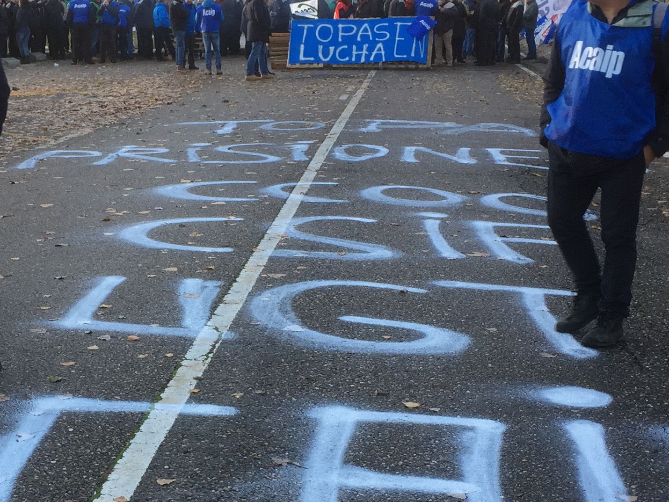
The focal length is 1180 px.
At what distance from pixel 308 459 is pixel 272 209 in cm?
535

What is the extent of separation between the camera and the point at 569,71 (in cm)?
588

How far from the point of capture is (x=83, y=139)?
14.8 m

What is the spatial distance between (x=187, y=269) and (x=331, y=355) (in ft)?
6.62

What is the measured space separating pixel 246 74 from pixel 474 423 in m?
22.3

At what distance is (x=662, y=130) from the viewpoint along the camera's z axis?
570 centimetres

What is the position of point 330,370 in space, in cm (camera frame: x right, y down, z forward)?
(-2, 55, 543)

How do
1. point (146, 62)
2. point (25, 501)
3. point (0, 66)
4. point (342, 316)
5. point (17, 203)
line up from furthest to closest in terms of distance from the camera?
point (146, 62) > point (17, 203) > point (342, 316) > point (0, 66) > point (25, 501)

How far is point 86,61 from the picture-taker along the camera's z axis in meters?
31.5

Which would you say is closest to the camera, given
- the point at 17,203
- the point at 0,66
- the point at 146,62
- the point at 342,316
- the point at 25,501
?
the point at 25,501

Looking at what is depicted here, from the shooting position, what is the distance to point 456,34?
28781 millimetres

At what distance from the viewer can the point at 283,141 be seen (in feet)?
46.6

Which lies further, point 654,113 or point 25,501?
point 654,113

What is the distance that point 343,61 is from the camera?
1109 inches

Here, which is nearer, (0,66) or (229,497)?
(229,497)

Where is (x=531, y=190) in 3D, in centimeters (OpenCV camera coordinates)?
(171, -52, 1073)

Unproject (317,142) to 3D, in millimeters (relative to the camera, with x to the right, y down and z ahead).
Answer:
(-212, -1269, 14150)

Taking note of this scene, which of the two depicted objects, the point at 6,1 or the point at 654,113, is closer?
the point at 654,113

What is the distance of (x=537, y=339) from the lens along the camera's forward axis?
6.04m

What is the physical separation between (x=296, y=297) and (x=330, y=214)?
108 inches

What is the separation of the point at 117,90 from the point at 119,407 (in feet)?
61.0

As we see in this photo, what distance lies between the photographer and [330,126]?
15850 millimetres

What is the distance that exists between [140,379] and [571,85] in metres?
2.47
